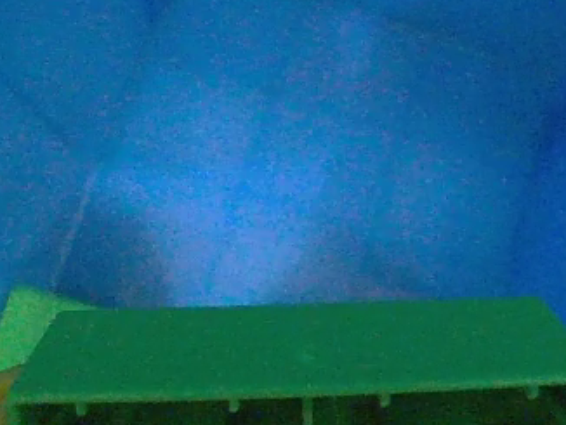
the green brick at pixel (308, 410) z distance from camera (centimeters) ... 7.2
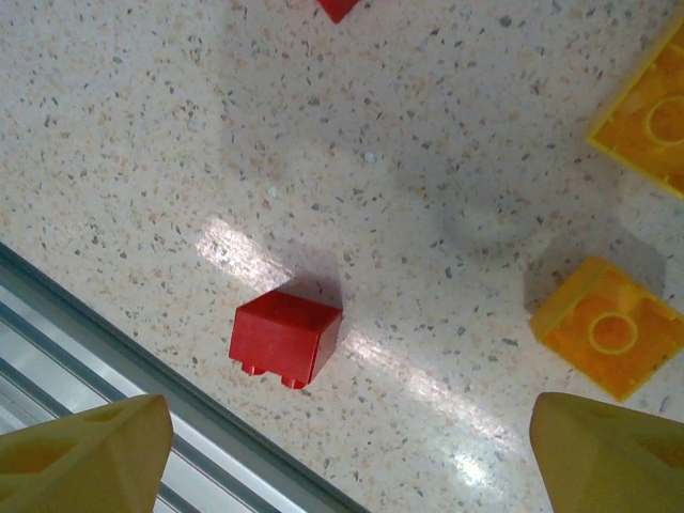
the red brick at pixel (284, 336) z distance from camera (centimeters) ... 14.2
